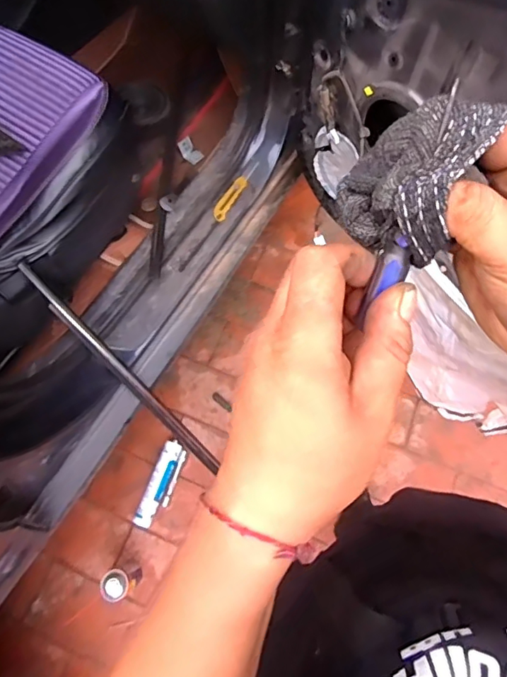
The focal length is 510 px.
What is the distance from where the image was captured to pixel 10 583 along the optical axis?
1027mm

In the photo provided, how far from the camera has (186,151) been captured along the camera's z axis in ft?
4.210

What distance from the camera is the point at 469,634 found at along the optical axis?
314 mm

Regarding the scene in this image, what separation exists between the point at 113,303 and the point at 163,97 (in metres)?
0.612

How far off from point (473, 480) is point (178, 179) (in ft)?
3.623

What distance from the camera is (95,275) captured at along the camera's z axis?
3.748ft

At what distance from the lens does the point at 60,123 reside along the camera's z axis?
936 mm

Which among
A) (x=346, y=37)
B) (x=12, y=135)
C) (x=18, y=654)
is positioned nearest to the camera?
(x=346, y=37)

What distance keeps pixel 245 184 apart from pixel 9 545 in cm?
90.4

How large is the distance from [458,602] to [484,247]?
27.2 cm

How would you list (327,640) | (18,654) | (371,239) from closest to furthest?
(371,239) → (327,640) → (18,654)

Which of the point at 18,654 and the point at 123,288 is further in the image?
the point at 18,654

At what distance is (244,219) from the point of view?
3.951 feet

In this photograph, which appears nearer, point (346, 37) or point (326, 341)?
point (326, 341)

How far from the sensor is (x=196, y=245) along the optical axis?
1165 mm

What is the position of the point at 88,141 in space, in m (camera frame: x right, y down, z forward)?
(-0.306, -0.366, 0.905)

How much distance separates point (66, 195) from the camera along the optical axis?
928mm

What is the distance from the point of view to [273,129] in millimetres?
1171

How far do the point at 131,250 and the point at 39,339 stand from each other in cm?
27.7

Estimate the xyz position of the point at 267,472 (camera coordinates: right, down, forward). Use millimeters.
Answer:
(6, 55, 223)

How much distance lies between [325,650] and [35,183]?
2.838 feet

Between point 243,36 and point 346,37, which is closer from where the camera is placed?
point 346,37

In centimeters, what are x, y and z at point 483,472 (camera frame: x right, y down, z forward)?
(60.8, 34.7, 139.8)
